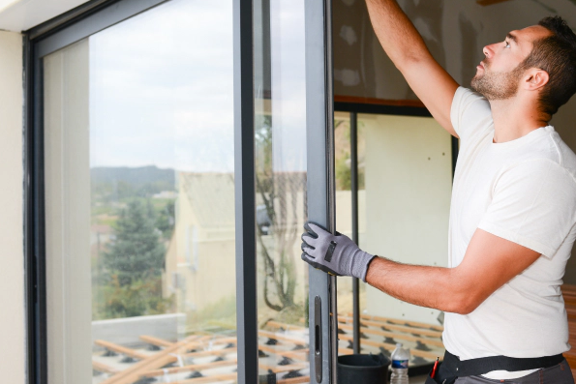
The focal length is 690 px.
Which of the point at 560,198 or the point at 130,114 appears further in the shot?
the point at 130,114

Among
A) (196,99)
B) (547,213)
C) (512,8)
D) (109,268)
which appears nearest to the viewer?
(547,213)

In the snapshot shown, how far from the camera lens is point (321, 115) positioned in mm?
1675

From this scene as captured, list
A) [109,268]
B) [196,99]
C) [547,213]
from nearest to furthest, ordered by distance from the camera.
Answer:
1. [547,213]
2. [196,99]
3. [109,268]

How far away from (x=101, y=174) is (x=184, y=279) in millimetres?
1183

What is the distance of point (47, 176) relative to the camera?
121 inches

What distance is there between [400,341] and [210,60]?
4.00m

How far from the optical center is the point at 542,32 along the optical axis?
70.8 inches

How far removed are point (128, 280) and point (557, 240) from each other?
279 cm

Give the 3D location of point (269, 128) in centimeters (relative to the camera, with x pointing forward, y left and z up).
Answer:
(187, 5, 17)

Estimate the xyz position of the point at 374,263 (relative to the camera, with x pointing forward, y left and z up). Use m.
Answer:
(1.70, -0.21, -0.18)

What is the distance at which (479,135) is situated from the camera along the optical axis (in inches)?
77.1

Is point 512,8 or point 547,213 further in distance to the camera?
point 512,8

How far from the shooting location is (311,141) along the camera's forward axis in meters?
1.71

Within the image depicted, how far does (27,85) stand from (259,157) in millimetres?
1618

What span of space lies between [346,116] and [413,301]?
3.97 meters

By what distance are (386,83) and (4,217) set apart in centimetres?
306

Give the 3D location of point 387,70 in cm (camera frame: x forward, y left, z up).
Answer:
(515, -76, 93)

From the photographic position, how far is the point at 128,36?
8.81 feet

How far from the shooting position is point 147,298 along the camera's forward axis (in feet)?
13.3

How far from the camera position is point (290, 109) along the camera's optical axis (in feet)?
5.93

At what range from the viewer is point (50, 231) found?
3.05m

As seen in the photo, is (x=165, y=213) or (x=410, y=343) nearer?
(x=165, y=213)
